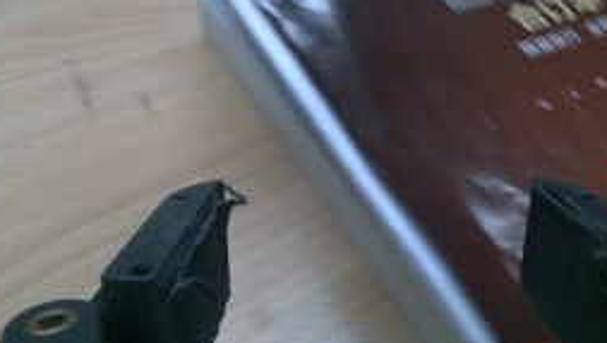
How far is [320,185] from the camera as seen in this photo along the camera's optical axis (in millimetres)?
180

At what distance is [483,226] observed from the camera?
132mm

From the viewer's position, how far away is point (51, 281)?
6.38 inches

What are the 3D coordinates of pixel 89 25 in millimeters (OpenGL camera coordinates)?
(-94, 64, -233)

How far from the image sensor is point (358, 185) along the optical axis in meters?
0.142

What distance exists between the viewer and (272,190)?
0.184 m

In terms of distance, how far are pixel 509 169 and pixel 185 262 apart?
101 millimetres

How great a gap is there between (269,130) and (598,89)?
0.114 metres

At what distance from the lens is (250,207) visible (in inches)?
7.09

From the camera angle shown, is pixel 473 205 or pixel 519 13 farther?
pixel 519 13

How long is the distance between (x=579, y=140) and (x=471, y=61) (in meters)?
0.042

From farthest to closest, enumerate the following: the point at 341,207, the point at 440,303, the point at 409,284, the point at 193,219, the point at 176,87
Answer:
the point at 176,87
the point at 341,207
the point at 409,284
the point at 440,303
the point at 193,219

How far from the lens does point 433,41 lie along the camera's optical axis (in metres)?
0.173

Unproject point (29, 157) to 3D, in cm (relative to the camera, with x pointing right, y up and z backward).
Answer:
(-9.8, 0.5, -18.9)

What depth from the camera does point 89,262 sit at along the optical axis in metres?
0.166

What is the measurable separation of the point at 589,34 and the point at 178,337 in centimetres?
17.4

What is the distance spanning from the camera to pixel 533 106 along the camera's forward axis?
0.157 metres

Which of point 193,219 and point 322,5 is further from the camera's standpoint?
point 322,5

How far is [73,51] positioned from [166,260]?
0.590ft

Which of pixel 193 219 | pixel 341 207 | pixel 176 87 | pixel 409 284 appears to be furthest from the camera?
pixel 176 87

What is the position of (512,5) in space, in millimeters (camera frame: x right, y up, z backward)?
(76, 60, -186)

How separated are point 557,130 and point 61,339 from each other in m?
0.141

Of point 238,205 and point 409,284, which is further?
point 238,205
